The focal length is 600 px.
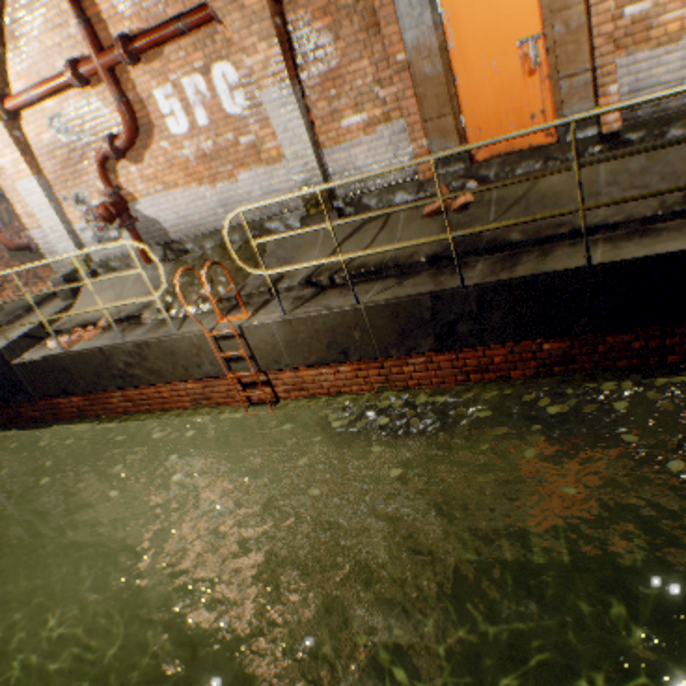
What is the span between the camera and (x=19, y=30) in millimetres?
9560

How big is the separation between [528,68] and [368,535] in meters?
6.54

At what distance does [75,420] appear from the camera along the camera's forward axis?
1013cm

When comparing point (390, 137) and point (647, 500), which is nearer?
point (647, 500)

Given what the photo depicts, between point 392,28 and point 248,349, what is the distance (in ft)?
13.4

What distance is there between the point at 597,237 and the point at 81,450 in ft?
29.3

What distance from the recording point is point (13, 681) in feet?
34.9

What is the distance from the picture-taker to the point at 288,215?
9259 millimetres

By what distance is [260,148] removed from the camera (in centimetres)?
902

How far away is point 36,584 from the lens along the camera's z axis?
12437 millimetres

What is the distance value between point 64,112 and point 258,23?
150 inches

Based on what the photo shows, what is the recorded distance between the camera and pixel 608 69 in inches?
270

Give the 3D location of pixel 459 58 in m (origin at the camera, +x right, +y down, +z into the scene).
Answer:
(1.37, -3.21, 7.47)

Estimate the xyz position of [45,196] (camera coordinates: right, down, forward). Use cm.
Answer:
(-492, -232, 1068)

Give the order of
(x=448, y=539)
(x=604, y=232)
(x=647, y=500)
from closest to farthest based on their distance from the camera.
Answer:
(x=604, y=232), (x=647, y=500), (x=448, y=539)

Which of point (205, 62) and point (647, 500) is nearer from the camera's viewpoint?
point (647, 500)

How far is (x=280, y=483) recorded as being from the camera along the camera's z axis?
9079 millimetres

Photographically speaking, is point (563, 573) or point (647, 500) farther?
point (563, 573)

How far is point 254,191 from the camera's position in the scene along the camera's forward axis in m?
9.39

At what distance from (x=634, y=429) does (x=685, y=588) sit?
2.45 meters

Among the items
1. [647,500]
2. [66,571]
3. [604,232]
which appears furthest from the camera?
[66,571]

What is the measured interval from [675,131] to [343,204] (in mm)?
4166

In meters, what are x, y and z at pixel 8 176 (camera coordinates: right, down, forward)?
(-5.60, -2.69, 10.89)
